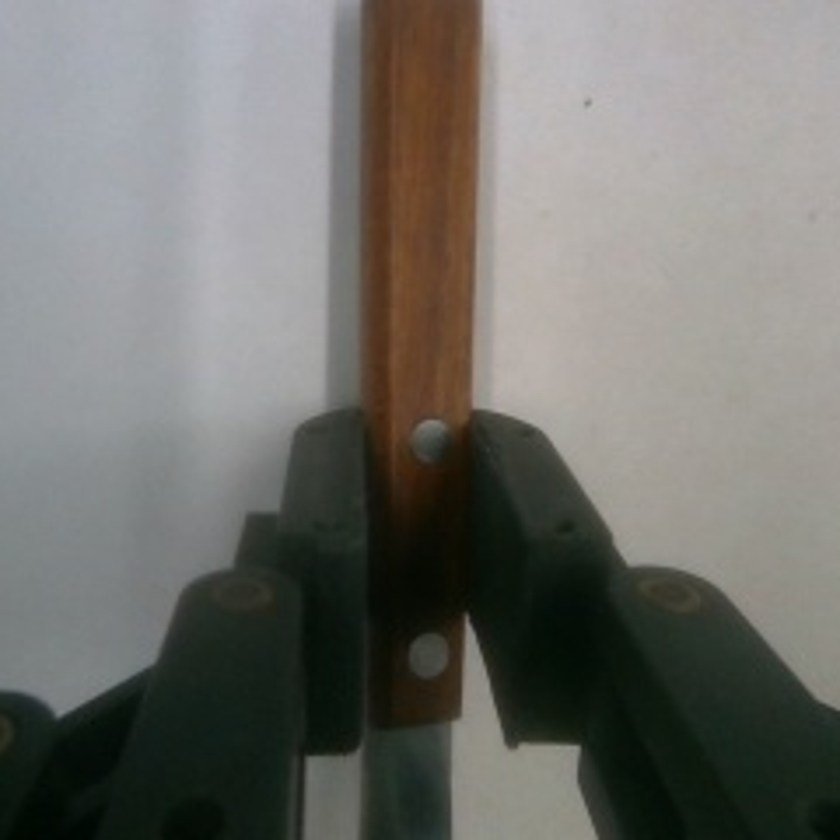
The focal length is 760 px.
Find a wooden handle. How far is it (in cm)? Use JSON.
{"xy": [421, 631], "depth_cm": 9.0}
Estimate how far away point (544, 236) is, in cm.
11.2
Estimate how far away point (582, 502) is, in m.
0.077
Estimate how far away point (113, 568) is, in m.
0.108
